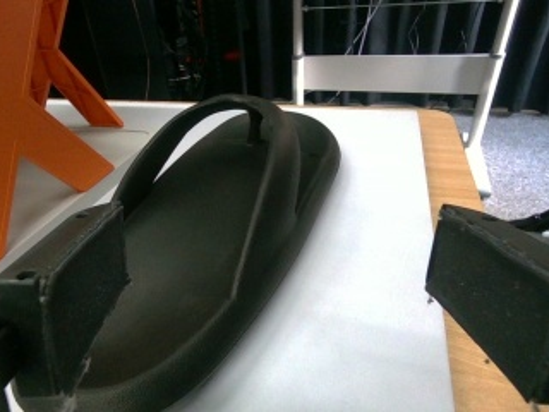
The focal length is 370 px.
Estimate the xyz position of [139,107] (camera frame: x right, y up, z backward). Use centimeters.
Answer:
(-16.1, 11.8, -43.1)

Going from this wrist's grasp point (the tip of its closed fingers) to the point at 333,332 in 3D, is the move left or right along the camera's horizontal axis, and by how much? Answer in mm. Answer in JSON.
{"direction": "right", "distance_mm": 28}

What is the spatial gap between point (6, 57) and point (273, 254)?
17.5 centimetres

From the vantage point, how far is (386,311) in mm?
178

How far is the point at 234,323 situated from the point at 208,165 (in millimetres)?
147

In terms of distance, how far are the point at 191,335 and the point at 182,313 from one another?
0.018m

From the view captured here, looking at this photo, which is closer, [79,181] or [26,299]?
[26,299]

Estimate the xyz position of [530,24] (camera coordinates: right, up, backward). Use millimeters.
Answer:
(1074, 763, -1670)

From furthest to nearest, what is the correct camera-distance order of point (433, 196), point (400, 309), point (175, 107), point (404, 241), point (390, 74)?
point (390, 74) → point (175, 107) → point (433, 196) → point (404, 241) → point (400, 309)

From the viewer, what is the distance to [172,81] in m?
1.376

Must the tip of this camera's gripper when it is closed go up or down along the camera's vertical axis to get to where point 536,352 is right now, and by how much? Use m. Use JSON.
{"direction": "down", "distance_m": 0.019}

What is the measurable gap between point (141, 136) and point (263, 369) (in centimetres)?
26.1

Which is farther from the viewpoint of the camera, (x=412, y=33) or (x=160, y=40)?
(x=412, y=33)

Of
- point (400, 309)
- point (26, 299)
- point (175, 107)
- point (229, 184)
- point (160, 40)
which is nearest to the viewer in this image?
point (26, 299)

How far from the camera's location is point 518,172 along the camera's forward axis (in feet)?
4.944

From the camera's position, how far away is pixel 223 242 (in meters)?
0.197

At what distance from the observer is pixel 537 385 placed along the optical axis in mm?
69

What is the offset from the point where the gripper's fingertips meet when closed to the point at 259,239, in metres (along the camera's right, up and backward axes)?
(-0.005, -0.009, -0.059)

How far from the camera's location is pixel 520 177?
1.474 meters

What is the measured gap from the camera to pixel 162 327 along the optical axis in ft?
0.496

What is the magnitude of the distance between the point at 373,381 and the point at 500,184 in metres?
1.515

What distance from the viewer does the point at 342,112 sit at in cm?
39.8

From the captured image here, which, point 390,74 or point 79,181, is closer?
point 79,181

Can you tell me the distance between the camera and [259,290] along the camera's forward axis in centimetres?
16.3

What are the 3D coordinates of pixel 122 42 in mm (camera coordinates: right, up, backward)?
(-522, 564, -1235)

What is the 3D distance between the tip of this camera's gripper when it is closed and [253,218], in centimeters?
6.2

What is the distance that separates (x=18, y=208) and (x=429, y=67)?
147.3cm
